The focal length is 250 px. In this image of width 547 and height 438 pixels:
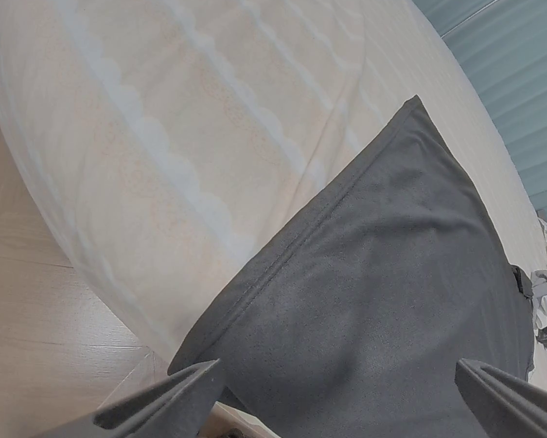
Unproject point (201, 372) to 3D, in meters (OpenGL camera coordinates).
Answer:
(-0.029, -0.055, -0.085)

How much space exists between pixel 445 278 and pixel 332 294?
16.0 cm

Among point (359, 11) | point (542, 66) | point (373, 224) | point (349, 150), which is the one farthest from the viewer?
point (542, 66)

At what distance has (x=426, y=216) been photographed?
0.760ft

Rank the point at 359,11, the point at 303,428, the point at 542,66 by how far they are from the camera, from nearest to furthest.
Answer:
the point at 303,428
the point at 359,11
the point at 542,66

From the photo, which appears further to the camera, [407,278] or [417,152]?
[417,152]

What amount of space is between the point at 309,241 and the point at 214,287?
0.064 m

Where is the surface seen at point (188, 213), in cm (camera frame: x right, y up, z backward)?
(-4.6, 0.3, -13.9)

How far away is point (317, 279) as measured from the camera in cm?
15.2

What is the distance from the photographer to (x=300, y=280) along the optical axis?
0.148 metres

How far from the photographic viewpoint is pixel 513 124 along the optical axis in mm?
1054

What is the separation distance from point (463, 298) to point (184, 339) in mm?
290

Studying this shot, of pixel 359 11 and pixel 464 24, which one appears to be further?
pixel 464 24

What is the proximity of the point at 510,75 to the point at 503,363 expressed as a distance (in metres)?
1.610

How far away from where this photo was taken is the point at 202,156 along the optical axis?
151 mm

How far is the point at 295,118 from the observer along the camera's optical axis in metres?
0.198

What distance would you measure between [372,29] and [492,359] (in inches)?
22.48

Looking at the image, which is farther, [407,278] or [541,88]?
[541,88]

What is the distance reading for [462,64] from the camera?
1.111 meters

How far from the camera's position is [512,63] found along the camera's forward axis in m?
0.898

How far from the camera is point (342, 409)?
0.131 m

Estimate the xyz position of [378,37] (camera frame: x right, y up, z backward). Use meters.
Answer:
(0.162, 0.322, -0.365)

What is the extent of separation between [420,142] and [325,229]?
0.699ft
